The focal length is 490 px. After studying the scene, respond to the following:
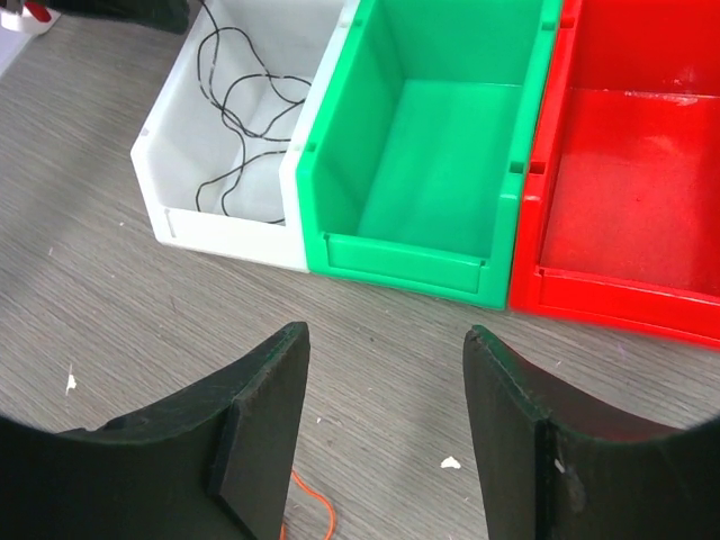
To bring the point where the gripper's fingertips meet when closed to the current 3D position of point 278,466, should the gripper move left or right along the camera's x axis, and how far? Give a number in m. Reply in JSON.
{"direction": "left", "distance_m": 0.026}

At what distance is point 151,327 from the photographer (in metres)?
0.36

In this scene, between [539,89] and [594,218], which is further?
[594,218]

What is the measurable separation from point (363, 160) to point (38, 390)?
29.5 centimetres

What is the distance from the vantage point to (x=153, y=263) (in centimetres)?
38.2

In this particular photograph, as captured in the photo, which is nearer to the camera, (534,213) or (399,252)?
(534,213)

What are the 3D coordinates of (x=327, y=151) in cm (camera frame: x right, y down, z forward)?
(-1.7, -6.7, 27.7)

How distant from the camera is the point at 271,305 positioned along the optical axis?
13.26 inches

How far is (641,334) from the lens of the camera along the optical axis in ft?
0.77

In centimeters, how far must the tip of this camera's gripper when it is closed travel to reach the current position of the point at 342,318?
16.9

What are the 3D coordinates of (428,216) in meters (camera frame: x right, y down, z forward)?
(0.046, -0.035, 0.322)

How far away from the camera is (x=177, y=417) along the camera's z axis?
0.08m

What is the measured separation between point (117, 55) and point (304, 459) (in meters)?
0.43

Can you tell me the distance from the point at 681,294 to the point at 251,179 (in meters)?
0.29

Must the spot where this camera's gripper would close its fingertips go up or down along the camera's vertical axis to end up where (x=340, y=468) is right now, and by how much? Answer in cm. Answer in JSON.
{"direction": "down", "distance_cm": 9.6}

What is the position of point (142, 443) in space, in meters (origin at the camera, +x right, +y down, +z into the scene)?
(-0.023, 0.019, 0.054)

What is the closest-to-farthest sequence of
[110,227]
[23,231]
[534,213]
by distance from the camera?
1. [534,213]
2. [110,227]
3. [23,231]

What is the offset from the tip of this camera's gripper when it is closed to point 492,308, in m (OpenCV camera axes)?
(0.065, 0.001, 0.112)

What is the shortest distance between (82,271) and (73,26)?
30.2 centimetres

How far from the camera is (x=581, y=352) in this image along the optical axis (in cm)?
26.4

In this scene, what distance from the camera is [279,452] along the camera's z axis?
111 mm

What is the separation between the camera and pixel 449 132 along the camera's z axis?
13.36 inches

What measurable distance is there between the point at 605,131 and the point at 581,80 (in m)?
0.04

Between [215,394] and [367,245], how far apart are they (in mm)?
193

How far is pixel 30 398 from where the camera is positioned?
373mm

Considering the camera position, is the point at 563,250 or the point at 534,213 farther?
the point at 563,250

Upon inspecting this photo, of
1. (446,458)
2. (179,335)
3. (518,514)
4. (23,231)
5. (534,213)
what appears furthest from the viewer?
(23,231)
